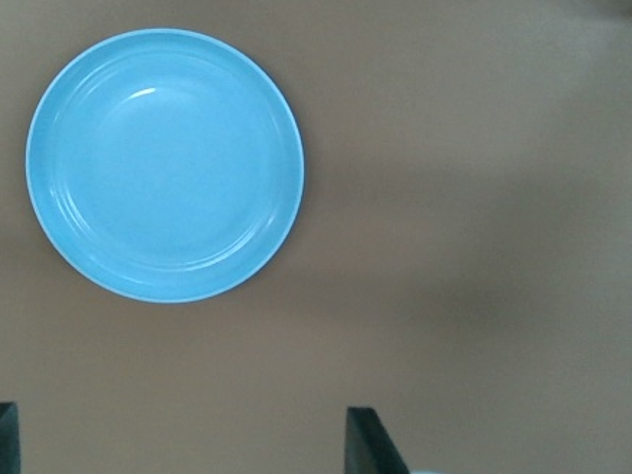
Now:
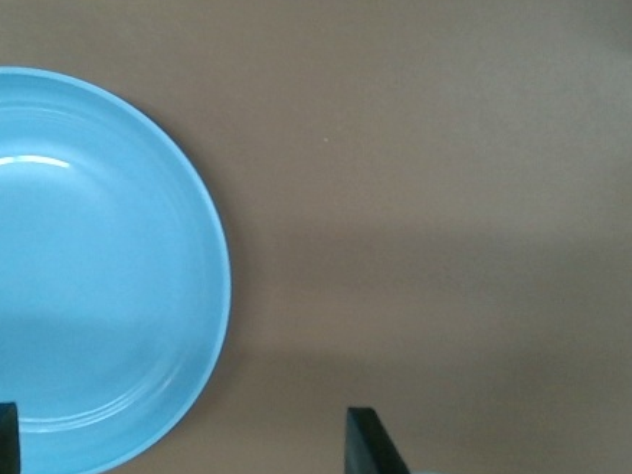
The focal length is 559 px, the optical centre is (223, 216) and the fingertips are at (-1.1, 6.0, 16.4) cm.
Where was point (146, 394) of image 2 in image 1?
[240, 249]
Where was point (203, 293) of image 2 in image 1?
[283, 183]
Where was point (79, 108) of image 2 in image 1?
[204, 55]
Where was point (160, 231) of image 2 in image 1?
[256, 140]
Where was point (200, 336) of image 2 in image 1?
[279, 212]
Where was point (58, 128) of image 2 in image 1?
[187, 68]
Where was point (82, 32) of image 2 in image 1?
[205, 1]
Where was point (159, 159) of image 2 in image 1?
[258, 91]
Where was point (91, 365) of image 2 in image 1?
[205, 229]
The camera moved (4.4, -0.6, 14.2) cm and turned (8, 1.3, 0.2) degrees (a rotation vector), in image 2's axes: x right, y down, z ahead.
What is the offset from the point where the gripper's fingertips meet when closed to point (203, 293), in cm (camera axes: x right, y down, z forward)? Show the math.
Match in image 1: (283, 183)
Lens distortion: small
Corrected for the turn = (283, 183) rotated by (-8, -1.3, -0.2) degrees = (270, 261)
Shift in x = 270 - 203 = 67 px
Pixels from centre = 270 - 223 = 47 px
Depth = (focal length × move right - pixels from centre × move ahead) / shift = (559 × 4.4 - 47 × 14.2) / 67 = (2459.6 - 667.4) / 67 = 1792.2 / 67 = 26.7 cm
Right of the camera = (x - centre x) × depth / focal length = (203 - 223) × 26.7 / 559 = -1.0 cm
Down from the camera = (y - centre y) × depth / focal length = (293 - 216) × 26.7 / 559 = 3.7 cm
From the fingertips = (right, down, depth) - fingertips = (-1.0, 3.7, 26.7) - (-1.1, 6.0, 16.4) = (0.1, -2.3, 10.3) cm
Between the fingers? no
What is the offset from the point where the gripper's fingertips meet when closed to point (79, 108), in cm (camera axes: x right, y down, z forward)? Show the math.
Match in image 1: (204, 55)
Lens distortion: small
Corrected for the turn = (204, 55) rotated by (-8, -1.3, -0.2) degrees = (192, 137)
Shift in x = 192 - 79 = 113 px
Pixels from centre = 192 - 223 = -31 px
Depth = (focal length × move right - pixels from centre × move ahead) / shift = (559 × 4.4 - (-31) × 14.2) / 113 = (2459.6 - (-440.2)) / 113 = 2899.8 / 113 = 25.7 cm
Right of the camera = (x - centre x) × depth / focal length = (79 - 223) × 25.7 / 559 = -6.6 cm
Down from the camera = (y - centre y) × depth / focal length = (108 - 216) × 25.7 / 559 = -5.0 cm
From the fingertips = (right, down, depth) - fingertips = (-6.6, -5.0, 25.7) - (-1.1, 6.0, 16.4) = (-5.5, -11.0, 9.3) cm
Between the fingers? no
